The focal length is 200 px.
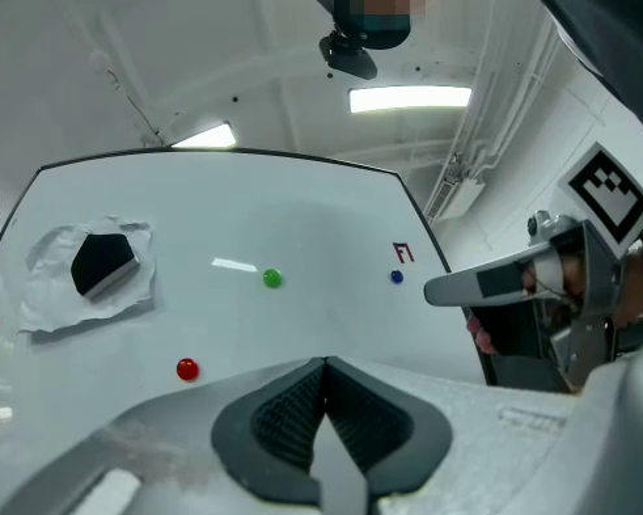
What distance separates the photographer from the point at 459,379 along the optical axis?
1.095ft

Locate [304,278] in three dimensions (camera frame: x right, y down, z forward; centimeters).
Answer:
(-3.0, 3.7, 34.8)

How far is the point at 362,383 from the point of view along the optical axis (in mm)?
77

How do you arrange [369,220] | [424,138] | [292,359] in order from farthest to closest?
[424,138]
[369,220]
[292,359]

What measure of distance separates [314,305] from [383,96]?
178.8cm

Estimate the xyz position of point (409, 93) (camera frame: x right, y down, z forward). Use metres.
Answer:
(0.741, -1.370, 1.294)

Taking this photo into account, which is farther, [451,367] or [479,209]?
[479,209]

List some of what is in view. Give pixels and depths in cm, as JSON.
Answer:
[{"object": "green magnet", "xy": [274, 278], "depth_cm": 31.9}]

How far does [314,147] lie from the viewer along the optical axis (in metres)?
2.498

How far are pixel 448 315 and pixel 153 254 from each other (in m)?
0.615

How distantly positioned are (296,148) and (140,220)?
258.5 centimetres

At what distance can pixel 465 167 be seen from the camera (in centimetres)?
244.7

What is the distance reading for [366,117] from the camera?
2198 millimetres

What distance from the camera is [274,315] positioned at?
30.0 centimetres

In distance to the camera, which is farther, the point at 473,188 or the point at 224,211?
the point at 473,188

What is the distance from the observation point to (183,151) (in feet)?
1.360

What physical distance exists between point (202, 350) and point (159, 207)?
289 mm

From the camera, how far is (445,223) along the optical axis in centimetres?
394.5
